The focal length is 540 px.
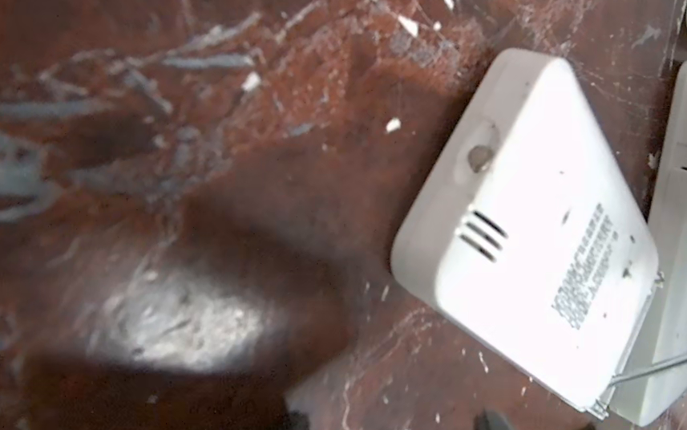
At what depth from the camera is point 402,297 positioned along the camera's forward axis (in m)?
0.114

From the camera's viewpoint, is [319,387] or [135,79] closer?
[135,79]

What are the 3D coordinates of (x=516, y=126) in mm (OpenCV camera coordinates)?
(33, -16, 98)

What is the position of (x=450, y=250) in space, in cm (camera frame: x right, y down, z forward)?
(1.9, 0.6, 9.6)

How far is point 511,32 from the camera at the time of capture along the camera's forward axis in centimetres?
11.5

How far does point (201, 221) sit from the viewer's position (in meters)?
0.080

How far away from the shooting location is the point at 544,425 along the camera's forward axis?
17.7cm

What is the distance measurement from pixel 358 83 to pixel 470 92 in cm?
3.2

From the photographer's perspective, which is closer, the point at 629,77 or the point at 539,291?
the point at 539,291

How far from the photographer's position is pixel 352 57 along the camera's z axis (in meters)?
0.089

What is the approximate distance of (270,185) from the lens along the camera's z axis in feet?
0.281

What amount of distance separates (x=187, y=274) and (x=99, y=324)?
12 millimetres

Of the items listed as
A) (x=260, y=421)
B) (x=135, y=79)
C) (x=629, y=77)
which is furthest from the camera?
(x=629, y=77)

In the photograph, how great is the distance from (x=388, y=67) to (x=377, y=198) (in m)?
0.023

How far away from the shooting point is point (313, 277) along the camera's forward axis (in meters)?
0.096

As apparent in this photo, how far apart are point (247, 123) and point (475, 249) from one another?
47mm

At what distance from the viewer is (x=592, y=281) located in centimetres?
13.1

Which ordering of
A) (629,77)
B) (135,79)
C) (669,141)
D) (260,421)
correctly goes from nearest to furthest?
(135,79), (260,421), (629,77), (669,141)

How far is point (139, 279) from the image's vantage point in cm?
7.7

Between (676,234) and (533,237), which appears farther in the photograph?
(676,234)

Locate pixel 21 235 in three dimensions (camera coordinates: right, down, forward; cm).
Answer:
(-3.6, 0.2, 6.6)

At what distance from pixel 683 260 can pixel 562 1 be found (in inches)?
4.39
